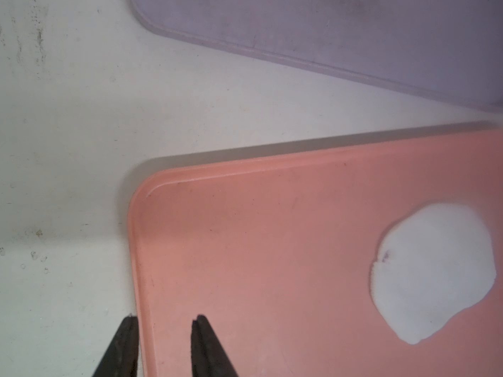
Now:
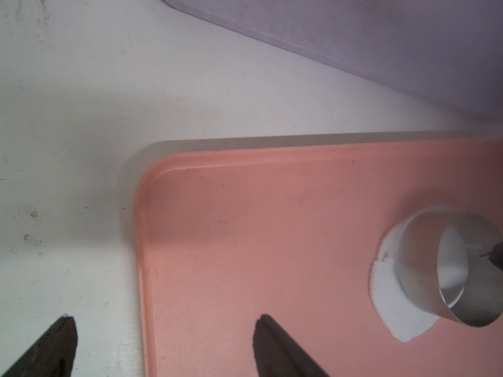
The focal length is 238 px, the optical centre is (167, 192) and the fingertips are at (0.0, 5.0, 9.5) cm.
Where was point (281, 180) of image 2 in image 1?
[271, 187]
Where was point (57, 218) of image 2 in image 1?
[60, 236]
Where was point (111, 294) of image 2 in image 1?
[111, 304]
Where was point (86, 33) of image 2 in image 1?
[79, 66]
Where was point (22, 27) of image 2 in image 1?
[23, 67]
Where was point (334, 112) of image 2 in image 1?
[324, 116]
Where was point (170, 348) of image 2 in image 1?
[169, 353]
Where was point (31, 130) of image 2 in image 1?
[33, 157]
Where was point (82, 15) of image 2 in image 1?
[75, 50]
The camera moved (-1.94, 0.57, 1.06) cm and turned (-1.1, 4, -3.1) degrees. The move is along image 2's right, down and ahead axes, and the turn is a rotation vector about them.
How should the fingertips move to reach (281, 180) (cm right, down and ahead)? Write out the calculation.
In image 1: (271, 187)
Lens distortion: small
With the camera's turn undone = (271, 187) rotated by (1.1, -4, 3.1) degrees = (252, 188)
Parallax in x = 252 - 281 = -29 px
Pixels from centre = 252 - 167 = 85 px
Depth = (focal length · move right - pixels from centre · move ahead) / parallax = (238 · (-1.94) - 85 · 1.06) / (-29) = (-461.72 - 90.1) / (-29) = -551.82 / (-29) = 19.0 cm
Right of the camera = (x - centre x) · depth / focal length = (281 - 167) · 19.0 / 238 = 9.1 cm
Down from the camera = (y - centre y) · depth / focal length = (180 - 192) · 19.0 / 238 = -1.0 cm
From the fingertips = (right, down, depth) - fingertips = (9.1, -1.0, 19.0) - (0.0, 5.0, 9.5) = (9.1, -6.0, 9.5) cm
Between the fingers? no
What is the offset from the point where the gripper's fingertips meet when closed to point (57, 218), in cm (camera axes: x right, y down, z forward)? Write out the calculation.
In image 1: (60, 236)
Lens distortion: small
With the camera's turn undone = (60, 236) rotated by (1.1, -4, 3.1) degrees = (38, 226)
Parallax in x = 38 - 57 = -19 px
Pixels from centre = 38 - 167 = -129 px
Depth = (focal length · move right - pixels from centre · move ahead) / parallax = (238 · (-1.94) - (-129) · 1.06) / (-19) = (-461.72 - (-136.74)) / (-19) = -324.98 / (-19) = 17.1 cm
Right of the camera = (x - centre x) · depth / focal length = (57 - 167) · 17.1 / 238 = -7.9 cm
Down from the camera = (y - centre y) · depth / focal length = (218 - 192) · 17.1 / 238 = 1.9 cm
From the fingertips = (right, down, depth) - fingertips = (-7.9, 1.9, 17.1) - (0.0, 5.0, 9.5) = (-7.9, -3.1, 7.6) cm
Between the fingers? no
